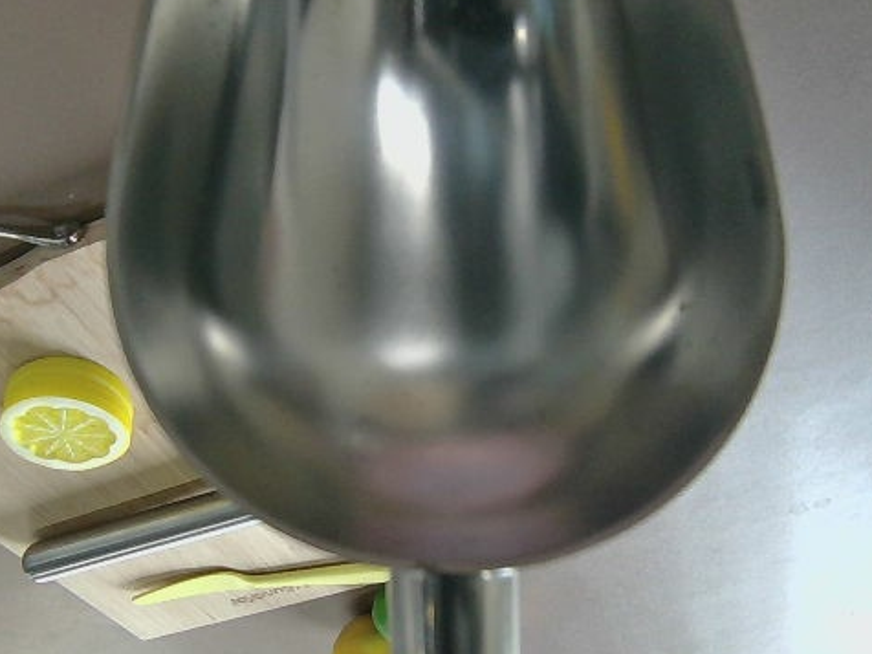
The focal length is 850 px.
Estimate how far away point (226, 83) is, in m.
0.116
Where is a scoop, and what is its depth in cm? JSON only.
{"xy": [446, 220], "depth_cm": 10.9}
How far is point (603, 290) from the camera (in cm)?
11.4
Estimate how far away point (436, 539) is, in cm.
11.1
